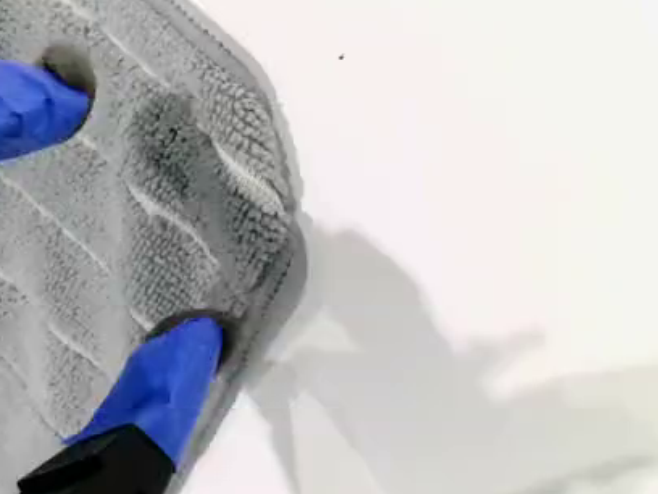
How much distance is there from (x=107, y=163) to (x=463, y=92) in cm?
7.3

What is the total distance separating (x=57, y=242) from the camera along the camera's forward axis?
0.525 ft

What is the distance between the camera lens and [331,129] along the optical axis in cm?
14.9

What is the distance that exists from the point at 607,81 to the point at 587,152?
1.2 cm

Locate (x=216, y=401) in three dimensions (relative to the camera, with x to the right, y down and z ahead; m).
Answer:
(-0.027, 0.038, 0.176)

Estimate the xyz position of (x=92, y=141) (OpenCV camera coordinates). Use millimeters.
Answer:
(-50, -22, 150)

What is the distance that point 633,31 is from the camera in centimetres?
12.0

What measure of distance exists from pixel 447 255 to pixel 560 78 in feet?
0.122

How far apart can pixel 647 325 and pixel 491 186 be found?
35 millimetres

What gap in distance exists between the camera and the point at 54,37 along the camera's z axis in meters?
0.145

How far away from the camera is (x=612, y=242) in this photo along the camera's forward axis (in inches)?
5.01

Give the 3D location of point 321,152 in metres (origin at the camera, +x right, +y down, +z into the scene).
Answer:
(-0.002, -0.019, 0.151)

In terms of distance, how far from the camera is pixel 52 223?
0.522 ft

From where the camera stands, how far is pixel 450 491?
15.1 cm

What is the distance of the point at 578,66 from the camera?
0.410 feet

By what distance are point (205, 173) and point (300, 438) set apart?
2.57 inches

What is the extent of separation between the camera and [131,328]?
159 millimetres
